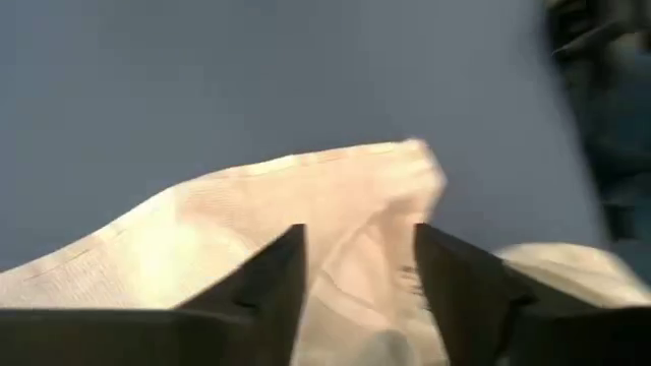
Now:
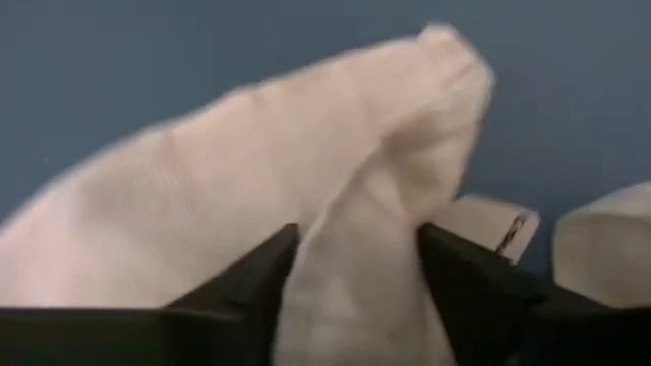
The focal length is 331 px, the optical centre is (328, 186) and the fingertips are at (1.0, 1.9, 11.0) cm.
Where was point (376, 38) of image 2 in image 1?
[373, 139]
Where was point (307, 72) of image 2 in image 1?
[334, 151]
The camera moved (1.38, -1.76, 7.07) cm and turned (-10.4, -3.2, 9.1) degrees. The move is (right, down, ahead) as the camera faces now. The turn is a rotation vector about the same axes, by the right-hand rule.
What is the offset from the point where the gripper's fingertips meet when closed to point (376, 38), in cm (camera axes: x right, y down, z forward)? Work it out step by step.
Match in image 1: (373, 139)
Lens distortion: small, but there's too little parallax to triangulate reliably
Estimated depth ~ 14.3 cm
Right of the camera = (x - centre x) * depth / focal length = (376 - 328) * 14.3 / 331 = 2.1 cm
Down from the camera = (y - centre y) * depth / focal length = (38 - 186) * 14.3 / 331 = -6.4 cm
From the fingertips = (right, down, depth) - fingertips = (2.1, -6.4, 14.3) - (1.0, 1.9, 11.0) = (1.1, -8.3, 3.3) cm
Would the fingertips close on that exact spot? no
